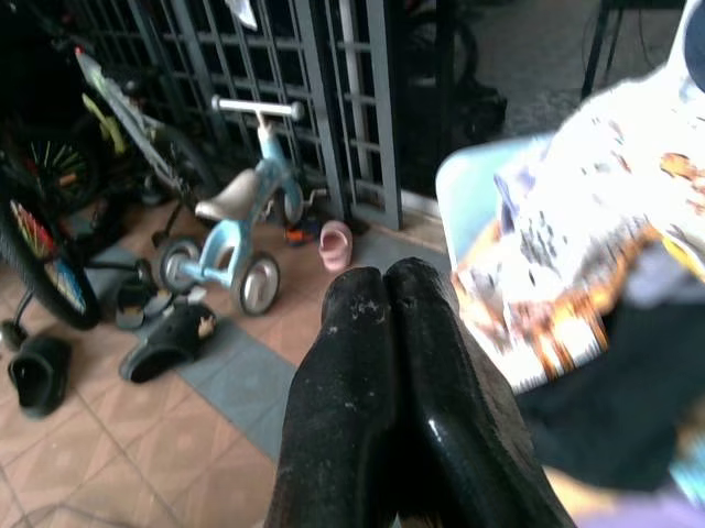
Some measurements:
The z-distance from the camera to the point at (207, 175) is 1168 millimetres.
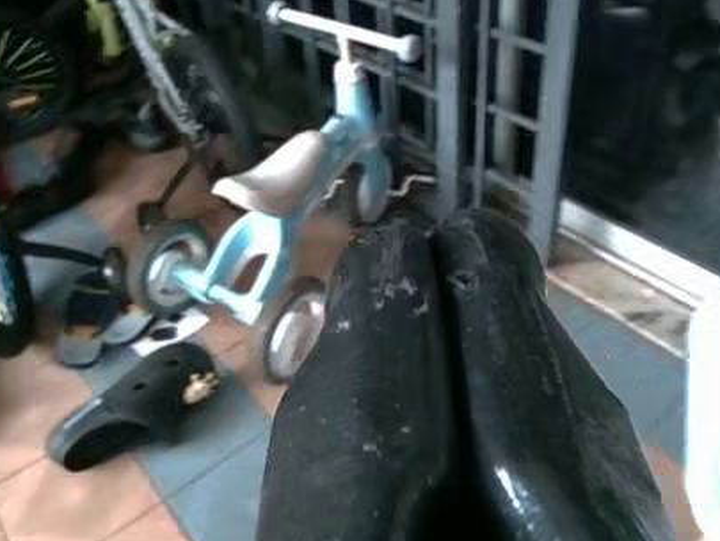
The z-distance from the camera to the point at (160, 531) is 943 millimetres.
